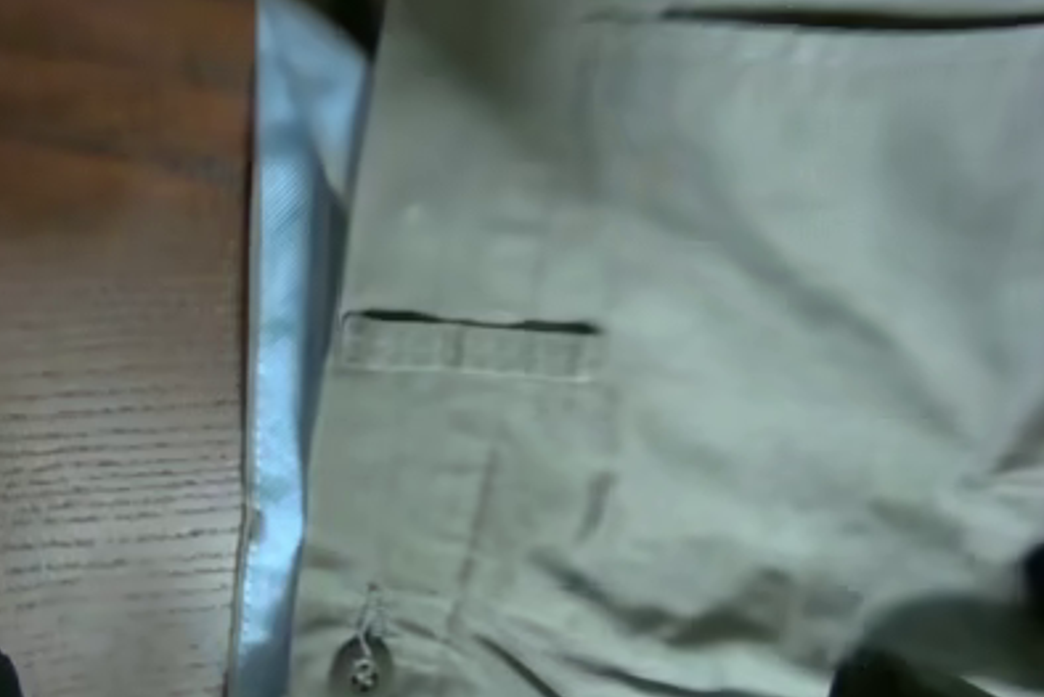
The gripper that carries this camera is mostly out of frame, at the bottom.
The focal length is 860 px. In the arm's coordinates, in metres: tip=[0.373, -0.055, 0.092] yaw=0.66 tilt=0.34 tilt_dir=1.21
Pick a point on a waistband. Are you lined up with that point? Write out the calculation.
Waistband: pixel (287, 385)
Where the gripper would land: (291, 407)
Error right in the image ~ -0.001 m
Error up in the image ~ 0.004 m
Image right, in the arm's axes = (cos(yaw), sin(yaw)) = (cos(0.66), sin(0.66)) = (0.790, 0.613)
Image up, in the arm's axes = (-sin(yaw), cos(yaw)) = (-0.613, 0.790)
Move = error right * image right + error up * image up = -0.001 * (0.790, 0.613) + 0.004 * (-0.613, 0.790) = (-0.003, 0.003) m
Goal = tip + move = (0.373, -0.055) + (-0.003, 0.003) = (0.370, -0.052) m
Length of the move = sqrt((-0.003)**2 + 0.003**2) = 0.004 m
Lined up (within 0.02 m)? 0.004 < 0.02, so yes
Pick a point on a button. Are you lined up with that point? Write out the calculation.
Button: pixel (359, 679)
Where the gripper would land: (291, 407)
Error right in the image ~ 0.015 m
Error up in the image ~ -0.075 m
Image right, in the arm's axes = (cos(yaw), sin(yaw)) = (cos(0.66), sin(0.66)) = (0.790, 0.613)
Image up, in the arm's axes = (-sin(yaw), cos(yaw)) = (-0.613, 0.790)
Move = error right * image right + error up * image up = 0.015 * (0.790, 0.613) + (-0.075) * (-0.613, 0.790) = (0.058, -0.050) m
Goal = tip + move = (0.373, -0.055) + (0.058, -0.050) = (0.431, -0.105) m
Length of the move = sqrt(0.058**2 + (-0.050)**2) = 0.077 m
Lined up (within 0.02 m)? 0.077 >= 0.02, so no
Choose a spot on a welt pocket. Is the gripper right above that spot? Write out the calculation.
Welt pocket: pixel (475, 335)
Where the gripper would land: (291, 407)
Error right in the image ~ 0.042 m
Error up in the image ~ 0.014 m
Image right, in the arm's axes = (cos(yaw), sin(yaw)) = (cos(0.66), sin(0.66)) = (0.790, 0.613)
Image up, in the arm's axes = (-sin(yaw), cos(yaw)) = (-0.613, 0.790)
Move = error right * image right + error up * image up = 0.042 * (0.790, 0.613) + 0.014 * (-0.613, 0.790) = (0.025, 0.037) m
Goal = tip + move = (0.373, -0.055) + (0.025, 0.037) = (0.398, -0.018) m
Length of the move = sqrt(0.025**2 + 0.037**2) = 0.045 m
Lined up (within 0.02 m)? 0.045 >= 0.02, so no
